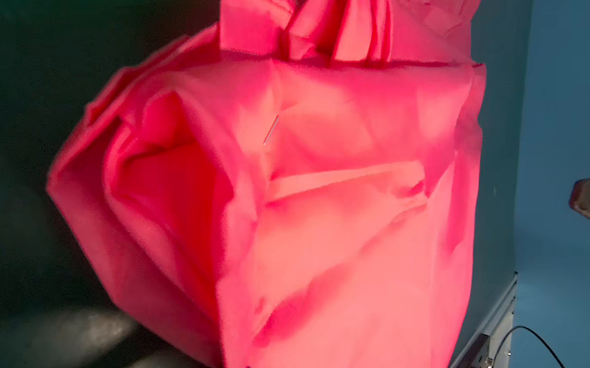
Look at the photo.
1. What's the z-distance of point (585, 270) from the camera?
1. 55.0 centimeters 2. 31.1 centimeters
1. 55.0 centimeters
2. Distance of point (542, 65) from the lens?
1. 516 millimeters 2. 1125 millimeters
1. 516 millimeters
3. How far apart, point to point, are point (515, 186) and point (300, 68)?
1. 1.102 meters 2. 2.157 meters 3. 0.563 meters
3. 0.563 meters
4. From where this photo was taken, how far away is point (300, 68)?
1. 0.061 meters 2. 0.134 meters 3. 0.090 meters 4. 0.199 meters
3. 0.090 meters
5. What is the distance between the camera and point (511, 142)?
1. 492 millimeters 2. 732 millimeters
1. 492 millimeters
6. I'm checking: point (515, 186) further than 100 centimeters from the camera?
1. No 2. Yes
1. No
